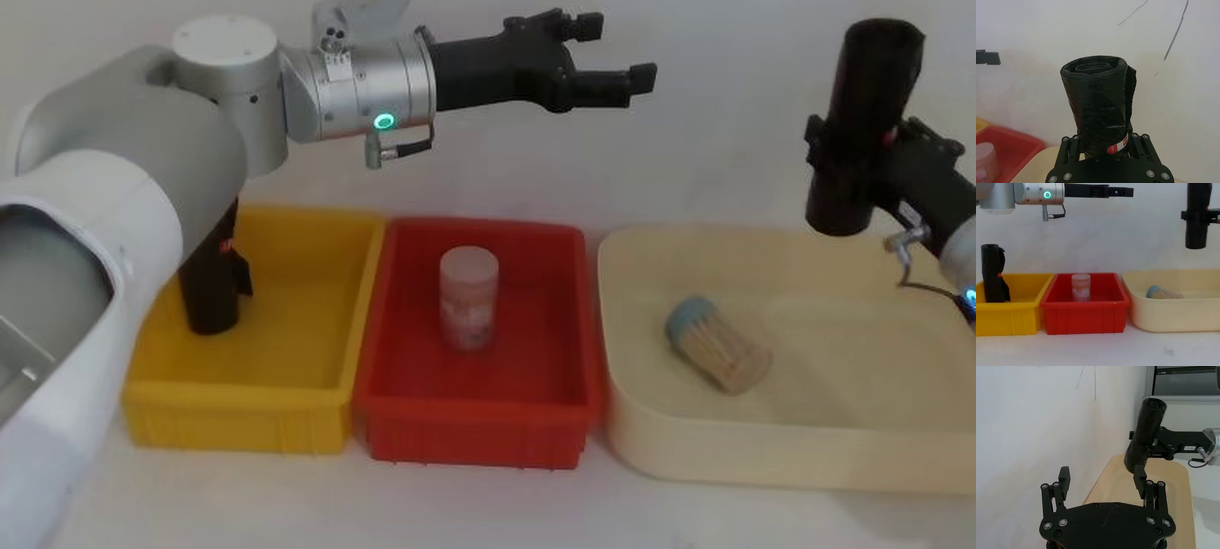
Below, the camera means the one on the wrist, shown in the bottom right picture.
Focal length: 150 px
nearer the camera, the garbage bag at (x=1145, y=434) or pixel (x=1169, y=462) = garbage bag at (x=1145, y=434)
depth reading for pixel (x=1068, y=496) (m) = 0.340
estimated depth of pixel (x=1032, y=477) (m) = 0.228
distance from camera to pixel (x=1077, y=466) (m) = 0.364
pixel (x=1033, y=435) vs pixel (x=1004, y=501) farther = pixel (x=1033, y=435)
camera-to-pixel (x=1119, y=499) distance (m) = 0.494
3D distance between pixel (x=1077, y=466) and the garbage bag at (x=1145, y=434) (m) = 0.182
